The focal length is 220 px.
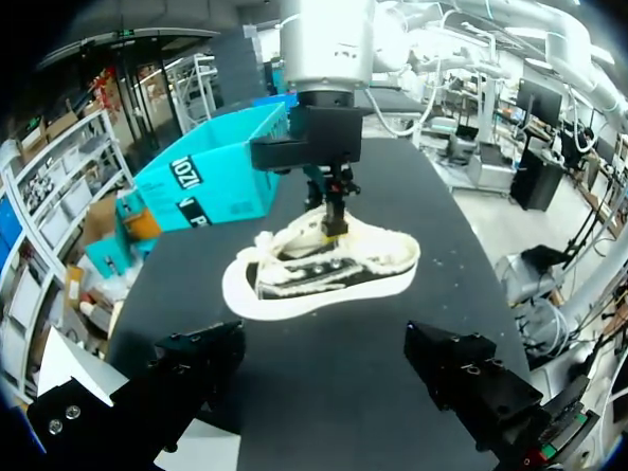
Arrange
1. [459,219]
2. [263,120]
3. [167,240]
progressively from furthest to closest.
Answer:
[263,120] → [167,240] → [459,219]

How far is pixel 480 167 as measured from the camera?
1446 millimetres

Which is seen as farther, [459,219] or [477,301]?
[459,219]

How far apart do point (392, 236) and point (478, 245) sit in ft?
0.60

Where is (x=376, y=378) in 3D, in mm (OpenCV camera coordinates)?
(67, 155, 202)

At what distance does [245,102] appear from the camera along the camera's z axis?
4.376 feet

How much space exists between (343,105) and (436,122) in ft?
10.60

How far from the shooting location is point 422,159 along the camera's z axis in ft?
1.84

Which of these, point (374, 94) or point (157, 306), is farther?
point (374, 94)

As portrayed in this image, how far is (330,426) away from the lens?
0.17 metres

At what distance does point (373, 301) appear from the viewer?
0.904ft

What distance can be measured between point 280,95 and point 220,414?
158.1cm

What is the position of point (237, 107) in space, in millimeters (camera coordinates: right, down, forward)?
(-538, -898, 1318)

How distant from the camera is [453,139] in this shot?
186.8cm

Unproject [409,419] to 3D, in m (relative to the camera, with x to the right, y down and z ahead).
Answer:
(0.098, 0.191, 0.158)

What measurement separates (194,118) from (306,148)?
416.3 cm

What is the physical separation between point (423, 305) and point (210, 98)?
4115mm

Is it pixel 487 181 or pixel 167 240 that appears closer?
pixel 167 240

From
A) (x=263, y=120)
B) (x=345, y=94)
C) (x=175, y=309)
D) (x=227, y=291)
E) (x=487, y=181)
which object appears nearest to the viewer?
(x=345, y=94)

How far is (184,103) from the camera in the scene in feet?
9.54

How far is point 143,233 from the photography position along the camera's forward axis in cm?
133.1

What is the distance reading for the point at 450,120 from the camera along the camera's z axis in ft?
7.93

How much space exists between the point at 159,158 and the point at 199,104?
3.69m
